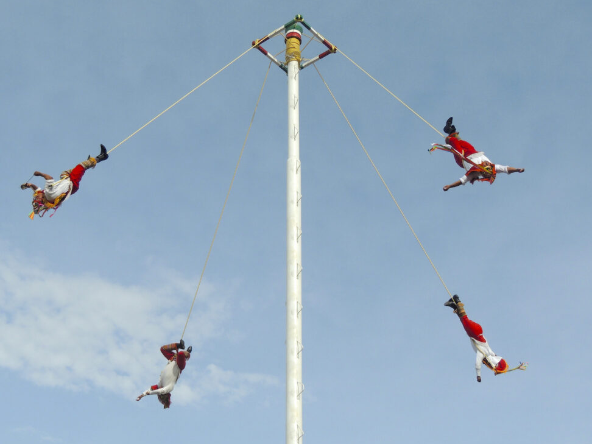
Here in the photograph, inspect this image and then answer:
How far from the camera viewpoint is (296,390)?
15.7 metres

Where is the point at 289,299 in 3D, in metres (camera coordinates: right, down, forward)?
(-0.17, 2.01, 16.89)

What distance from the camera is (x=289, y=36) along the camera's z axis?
21.2 meters

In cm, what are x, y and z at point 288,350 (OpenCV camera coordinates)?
(-19, 321, 1623)

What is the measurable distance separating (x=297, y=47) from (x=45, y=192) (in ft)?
29.7

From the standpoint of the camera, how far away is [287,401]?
15.7 meters

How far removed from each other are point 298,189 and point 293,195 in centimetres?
30

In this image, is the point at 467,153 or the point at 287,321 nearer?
the point at 287,321

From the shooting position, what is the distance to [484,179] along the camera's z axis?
19588mm

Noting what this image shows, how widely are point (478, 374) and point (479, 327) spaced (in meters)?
1.36

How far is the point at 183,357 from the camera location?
1838 centimetres

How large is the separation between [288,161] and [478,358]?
307 inches

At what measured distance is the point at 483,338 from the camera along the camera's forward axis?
1857cm

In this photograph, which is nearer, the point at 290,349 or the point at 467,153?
the point at 290,349

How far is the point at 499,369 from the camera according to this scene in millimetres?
18066

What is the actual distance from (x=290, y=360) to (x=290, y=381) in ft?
1.75

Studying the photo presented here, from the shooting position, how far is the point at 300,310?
55.0 feet

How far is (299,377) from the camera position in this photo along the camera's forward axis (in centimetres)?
1594

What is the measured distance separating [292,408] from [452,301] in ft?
21.2

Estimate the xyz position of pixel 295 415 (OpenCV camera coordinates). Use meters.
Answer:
(-0.02, 4.61, 15.44)
